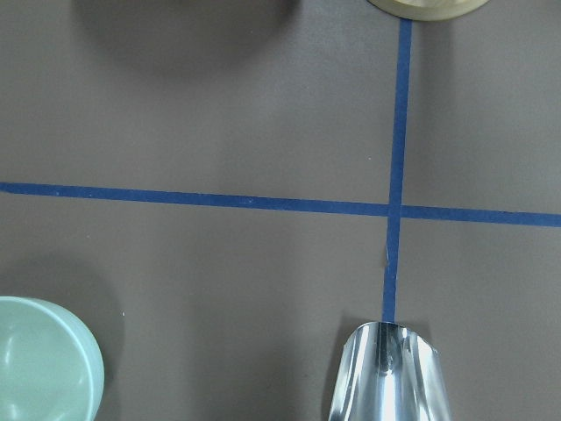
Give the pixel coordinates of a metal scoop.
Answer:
(390, 372)

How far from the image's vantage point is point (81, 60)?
1.167 feet

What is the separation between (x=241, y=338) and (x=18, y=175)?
0.24m

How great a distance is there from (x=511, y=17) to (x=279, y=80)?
7.65 inches

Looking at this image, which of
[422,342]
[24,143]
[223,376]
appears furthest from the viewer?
[24,143]

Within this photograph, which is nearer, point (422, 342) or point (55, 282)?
point (422, 342)

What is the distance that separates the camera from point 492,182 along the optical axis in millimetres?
323

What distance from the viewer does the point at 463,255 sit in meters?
0.32

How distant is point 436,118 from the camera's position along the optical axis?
1.077 ft

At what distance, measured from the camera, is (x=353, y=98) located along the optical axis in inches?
13.16

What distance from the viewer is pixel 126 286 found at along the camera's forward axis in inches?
13.60

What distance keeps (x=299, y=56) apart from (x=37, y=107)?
0.23 m

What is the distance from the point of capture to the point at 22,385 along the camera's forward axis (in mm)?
344

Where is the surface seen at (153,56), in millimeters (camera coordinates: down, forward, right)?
(-132, 350, -110)

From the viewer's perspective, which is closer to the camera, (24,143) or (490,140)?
(490,140)

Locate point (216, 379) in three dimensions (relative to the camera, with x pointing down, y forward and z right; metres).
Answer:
(0.141, 0.336, -0.054)

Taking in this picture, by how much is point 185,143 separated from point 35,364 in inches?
8.96

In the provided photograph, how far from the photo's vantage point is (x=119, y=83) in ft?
1.15
